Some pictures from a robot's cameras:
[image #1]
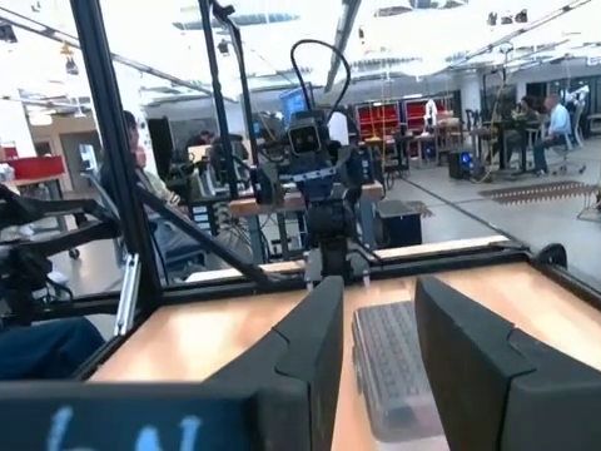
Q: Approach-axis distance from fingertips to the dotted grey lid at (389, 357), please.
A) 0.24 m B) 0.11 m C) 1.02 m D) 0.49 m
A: A) 0.24 m
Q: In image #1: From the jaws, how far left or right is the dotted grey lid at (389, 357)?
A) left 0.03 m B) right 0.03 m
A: B) right 0.03 m
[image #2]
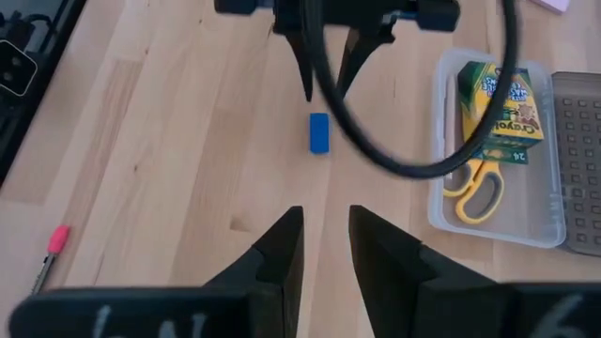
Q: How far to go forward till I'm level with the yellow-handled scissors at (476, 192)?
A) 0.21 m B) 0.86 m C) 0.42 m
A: A) 0.21 m
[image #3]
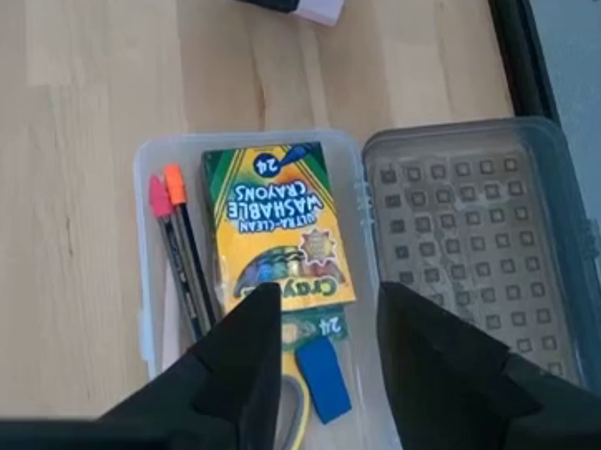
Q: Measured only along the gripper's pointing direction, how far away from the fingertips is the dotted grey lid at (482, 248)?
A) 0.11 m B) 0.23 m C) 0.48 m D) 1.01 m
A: B) 0.23 m
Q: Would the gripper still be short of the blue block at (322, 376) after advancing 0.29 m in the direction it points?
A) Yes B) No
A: B) No
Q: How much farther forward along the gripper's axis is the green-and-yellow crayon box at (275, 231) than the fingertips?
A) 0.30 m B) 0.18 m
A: B) 0.18 m
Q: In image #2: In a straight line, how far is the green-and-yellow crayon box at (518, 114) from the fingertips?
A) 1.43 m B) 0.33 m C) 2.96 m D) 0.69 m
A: B) 0.33 m
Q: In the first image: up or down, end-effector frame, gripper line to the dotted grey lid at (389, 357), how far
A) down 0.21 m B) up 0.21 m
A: A) down 0.21 m
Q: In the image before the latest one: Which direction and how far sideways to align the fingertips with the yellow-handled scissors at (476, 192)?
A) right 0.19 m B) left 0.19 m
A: A) right 0.19 m
